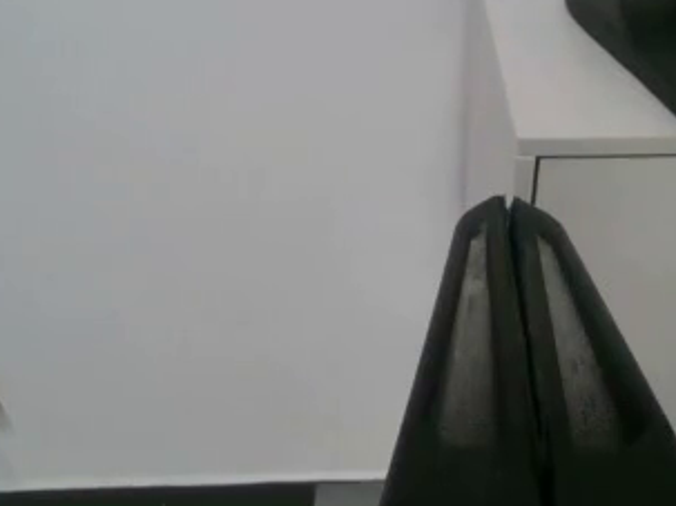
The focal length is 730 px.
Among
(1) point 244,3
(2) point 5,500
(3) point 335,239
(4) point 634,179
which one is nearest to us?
(4) point 634,179

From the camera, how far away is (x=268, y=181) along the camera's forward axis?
0.600m

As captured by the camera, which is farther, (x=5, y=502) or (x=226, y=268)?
(x=5, y=502)

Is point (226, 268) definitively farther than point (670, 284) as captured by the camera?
Yes

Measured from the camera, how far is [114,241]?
644 mm

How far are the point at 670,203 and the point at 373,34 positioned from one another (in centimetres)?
28.5

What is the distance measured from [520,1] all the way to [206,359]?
471mm

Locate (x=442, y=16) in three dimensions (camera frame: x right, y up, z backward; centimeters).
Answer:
(7.4, 16.7, -50.8)

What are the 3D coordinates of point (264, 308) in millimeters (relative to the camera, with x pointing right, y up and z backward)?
(-65, -51, -683)

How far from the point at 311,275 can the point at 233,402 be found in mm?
192

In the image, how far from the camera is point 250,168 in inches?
23.36

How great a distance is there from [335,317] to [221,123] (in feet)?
0.694

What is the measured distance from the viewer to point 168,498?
85.8cm

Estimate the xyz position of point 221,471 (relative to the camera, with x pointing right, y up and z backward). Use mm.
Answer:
(-126, -244, -840)

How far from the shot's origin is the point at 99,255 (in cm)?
65.4

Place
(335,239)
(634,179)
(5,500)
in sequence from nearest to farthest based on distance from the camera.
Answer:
1. (634,179)
2. (335,239)
3. (5,500)

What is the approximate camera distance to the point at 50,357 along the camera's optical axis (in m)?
0.735

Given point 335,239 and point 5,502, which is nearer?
point 335,239

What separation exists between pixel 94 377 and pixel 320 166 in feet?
1.097

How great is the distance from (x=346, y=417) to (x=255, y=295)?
0.620 ft

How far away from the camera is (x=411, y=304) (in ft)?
2.184

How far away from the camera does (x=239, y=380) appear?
2.445 ft

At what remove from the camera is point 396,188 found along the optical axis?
59.2cm
